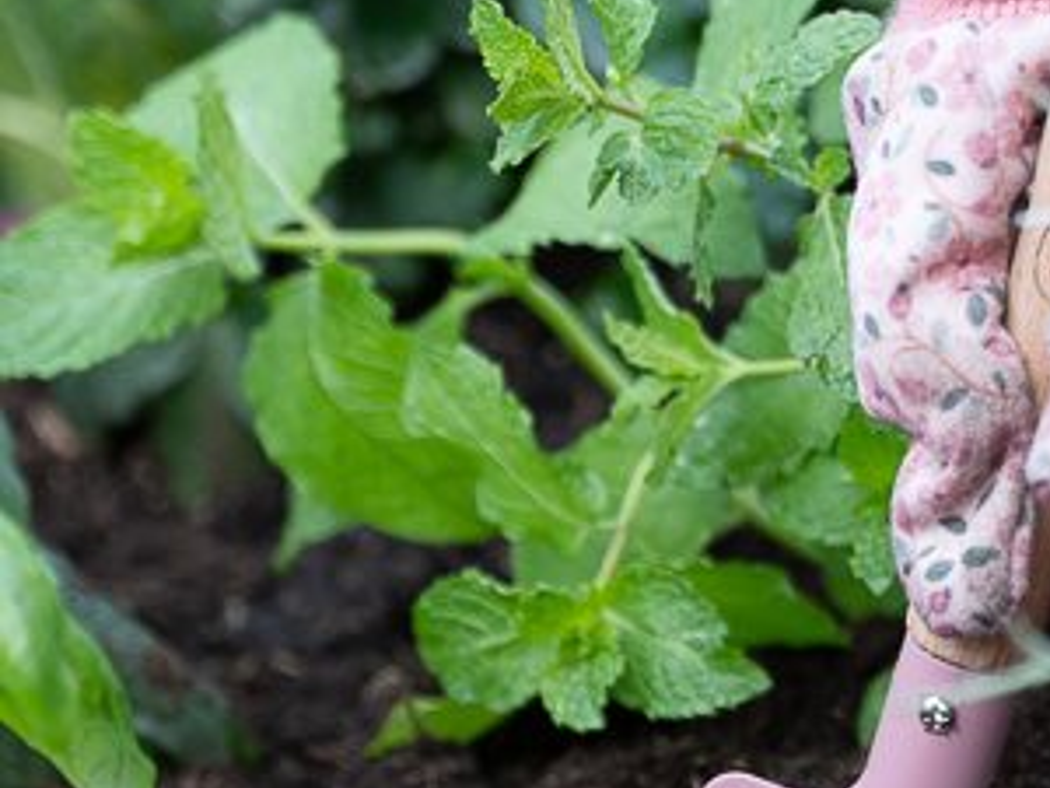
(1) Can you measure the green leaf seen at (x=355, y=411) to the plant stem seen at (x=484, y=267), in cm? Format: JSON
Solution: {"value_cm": 3.5}
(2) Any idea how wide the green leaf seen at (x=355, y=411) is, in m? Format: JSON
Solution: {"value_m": 0.032}
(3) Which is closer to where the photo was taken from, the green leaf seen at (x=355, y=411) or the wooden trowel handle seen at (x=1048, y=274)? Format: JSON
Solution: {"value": "wooden trowel handle"}
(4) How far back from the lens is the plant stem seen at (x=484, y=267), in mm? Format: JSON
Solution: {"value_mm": 803}
